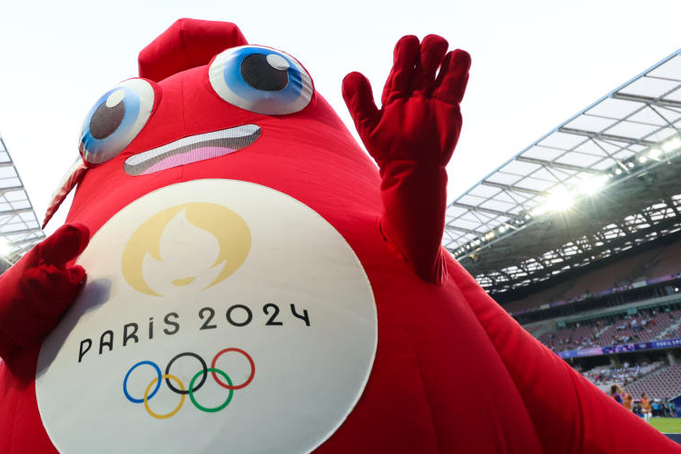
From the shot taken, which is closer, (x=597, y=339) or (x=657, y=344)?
(x=657, y=344)

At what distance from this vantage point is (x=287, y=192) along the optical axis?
5.63 feet

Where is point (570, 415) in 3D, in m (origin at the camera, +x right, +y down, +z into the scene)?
(0.73, 0.61, 1.88)

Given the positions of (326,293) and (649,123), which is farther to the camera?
(649,123)

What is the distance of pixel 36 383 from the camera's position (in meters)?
1.44

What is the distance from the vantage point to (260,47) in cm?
227

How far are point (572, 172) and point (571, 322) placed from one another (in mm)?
18290

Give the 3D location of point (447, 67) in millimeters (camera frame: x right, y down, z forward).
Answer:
(278, -432, 1497)

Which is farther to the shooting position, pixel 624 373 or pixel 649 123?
pixel 624 373

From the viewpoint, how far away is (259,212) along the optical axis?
1594mm

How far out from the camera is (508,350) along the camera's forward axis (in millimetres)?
1936

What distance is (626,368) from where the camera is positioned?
106 feet

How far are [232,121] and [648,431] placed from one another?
1.90 metres

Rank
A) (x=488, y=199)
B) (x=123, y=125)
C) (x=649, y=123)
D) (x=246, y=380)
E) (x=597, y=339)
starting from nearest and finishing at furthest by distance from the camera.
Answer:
(x=246, y=380) → (x=123, y=125) → (x=649, y=123) → (x=488, y=199) → (x=597, y=339)

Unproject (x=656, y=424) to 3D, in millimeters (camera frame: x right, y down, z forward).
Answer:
(7667, 4861, 14644)

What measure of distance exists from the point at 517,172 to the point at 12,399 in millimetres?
24341

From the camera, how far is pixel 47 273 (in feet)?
4.82

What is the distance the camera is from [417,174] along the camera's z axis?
1.49 m

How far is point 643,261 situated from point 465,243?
12.1 m

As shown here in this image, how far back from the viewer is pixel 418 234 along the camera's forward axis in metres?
1.58

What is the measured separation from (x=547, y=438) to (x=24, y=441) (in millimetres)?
1558

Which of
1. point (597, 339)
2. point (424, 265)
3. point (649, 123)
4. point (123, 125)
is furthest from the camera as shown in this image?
point (597, 339)

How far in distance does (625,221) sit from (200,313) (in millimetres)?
32810
